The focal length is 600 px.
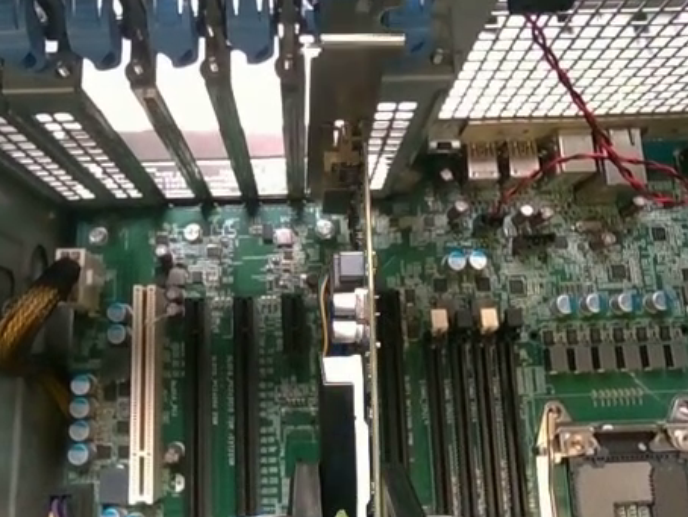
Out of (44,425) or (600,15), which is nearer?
(600,15)

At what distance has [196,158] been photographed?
0.22 metres

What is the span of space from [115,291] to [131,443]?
0.212 ft

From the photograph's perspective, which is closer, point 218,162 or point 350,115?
point 350,115

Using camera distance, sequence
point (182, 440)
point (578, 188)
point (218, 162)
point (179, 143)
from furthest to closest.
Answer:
point (578, 188) > point (182, 440) > point (218, 162) > point (179, 143)

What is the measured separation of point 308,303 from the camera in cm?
25.8

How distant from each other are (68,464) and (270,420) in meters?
0.08

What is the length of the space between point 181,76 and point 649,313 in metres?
0.22

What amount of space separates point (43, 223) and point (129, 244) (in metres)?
0.04

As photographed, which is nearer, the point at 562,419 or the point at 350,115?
the point at 350,115

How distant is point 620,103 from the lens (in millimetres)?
234

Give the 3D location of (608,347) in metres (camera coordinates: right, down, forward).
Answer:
(0.111, 0.038, 0.257)

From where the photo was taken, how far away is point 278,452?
0.24m

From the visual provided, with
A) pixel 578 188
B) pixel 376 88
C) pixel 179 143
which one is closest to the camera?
pixel 376 88

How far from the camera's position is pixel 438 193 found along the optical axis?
272 mm

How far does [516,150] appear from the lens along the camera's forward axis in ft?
0.86

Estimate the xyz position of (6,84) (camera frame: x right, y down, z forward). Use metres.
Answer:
(-0.091, -0.047, 0.155)

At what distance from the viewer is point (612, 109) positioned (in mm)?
240

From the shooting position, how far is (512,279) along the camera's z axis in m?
0.27

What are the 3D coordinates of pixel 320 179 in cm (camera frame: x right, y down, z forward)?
(-0.9, -3.0, 22.8)

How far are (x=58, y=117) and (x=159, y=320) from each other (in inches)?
3.93

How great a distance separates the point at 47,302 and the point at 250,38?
4.20 inches

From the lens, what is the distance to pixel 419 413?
0.25 m
